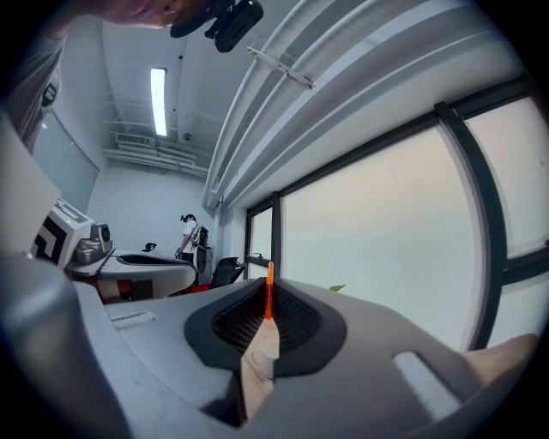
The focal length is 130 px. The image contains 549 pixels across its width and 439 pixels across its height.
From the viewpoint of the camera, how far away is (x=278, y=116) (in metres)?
0.75

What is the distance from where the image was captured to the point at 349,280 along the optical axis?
2.457 ft

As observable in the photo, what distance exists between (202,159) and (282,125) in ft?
8.23

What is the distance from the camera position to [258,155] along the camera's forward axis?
122.9 centimetres

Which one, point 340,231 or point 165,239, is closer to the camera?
point 340,231

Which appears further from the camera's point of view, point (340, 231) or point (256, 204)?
point (256, 204)

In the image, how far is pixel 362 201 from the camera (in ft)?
2.45

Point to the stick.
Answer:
(268,296)

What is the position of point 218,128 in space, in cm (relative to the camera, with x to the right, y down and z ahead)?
(-103.4, -165.1, 198.9)

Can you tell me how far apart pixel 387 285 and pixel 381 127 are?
0.91 metres

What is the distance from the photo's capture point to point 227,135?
89.9cm

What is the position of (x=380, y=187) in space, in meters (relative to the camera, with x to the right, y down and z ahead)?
(0.642, -0.187, 0.649)

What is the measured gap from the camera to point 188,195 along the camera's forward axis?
101.71 inches

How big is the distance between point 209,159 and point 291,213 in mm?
2505

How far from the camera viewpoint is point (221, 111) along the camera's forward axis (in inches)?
65.64

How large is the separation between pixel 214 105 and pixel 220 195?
147.3 cm

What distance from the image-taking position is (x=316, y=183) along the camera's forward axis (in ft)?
3.63

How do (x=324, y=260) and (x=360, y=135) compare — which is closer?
(x=360, y=135)
